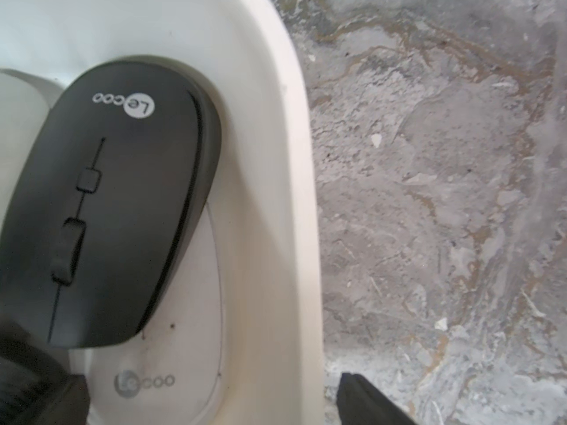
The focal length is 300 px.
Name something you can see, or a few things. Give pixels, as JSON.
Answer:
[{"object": "flat oval black mouse", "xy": [106, 202]}]

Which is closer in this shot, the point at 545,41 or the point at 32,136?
the point at 32,136

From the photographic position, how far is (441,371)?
0.162 meters

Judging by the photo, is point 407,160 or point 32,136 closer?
point 32,136

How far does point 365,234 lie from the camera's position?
0.504 feet

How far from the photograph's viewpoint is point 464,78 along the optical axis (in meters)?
0.169

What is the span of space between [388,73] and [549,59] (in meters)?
0.081

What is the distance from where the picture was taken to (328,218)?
0.488 feet

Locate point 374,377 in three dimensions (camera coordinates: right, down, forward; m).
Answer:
(0.041, 0.074, 0.153)

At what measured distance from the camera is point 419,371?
15.9cm

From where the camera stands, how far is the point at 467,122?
16.9cm

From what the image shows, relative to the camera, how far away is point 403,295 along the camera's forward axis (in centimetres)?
15.8

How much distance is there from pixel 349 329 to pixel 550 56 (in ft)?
0.523

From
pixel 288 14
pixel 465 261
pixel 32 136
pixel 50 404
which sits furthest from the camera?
pixel 465 261

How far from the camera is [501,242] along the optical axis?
172mm

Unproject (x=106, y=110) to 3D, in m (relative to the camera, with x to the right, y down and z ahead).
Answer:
(-0.056, -0.030, 0.085)

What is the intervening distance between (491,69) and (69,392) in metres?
0.218

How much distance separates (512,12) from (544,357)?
158mm
